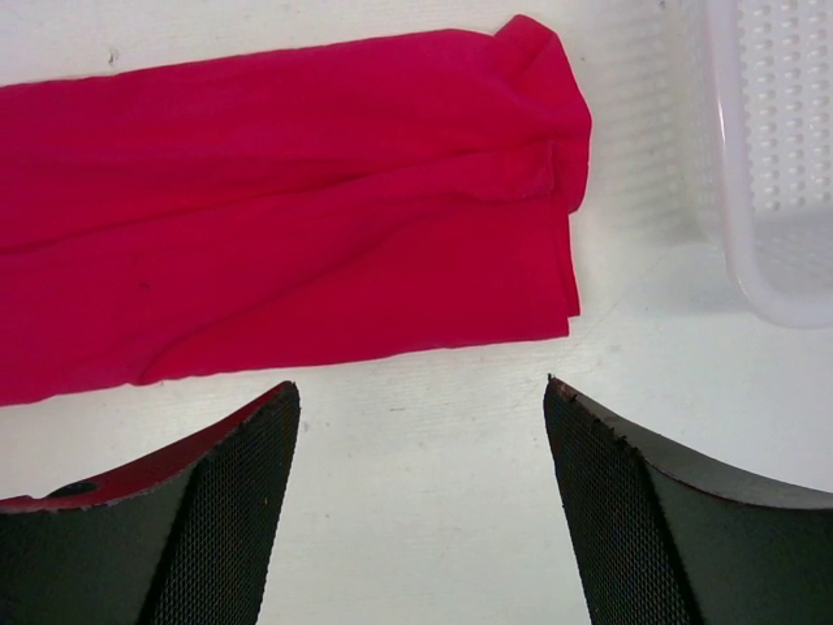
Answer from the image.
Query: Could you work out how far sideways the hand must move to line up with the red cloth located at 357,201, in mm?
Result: 40 left
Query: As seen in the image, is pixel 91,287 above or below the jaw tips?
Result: above
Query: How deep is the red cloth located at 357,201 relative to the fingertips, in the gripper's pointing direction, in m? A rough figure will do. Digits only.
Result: 0.16
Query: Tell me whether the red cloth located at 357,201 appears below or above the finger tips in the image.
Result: above
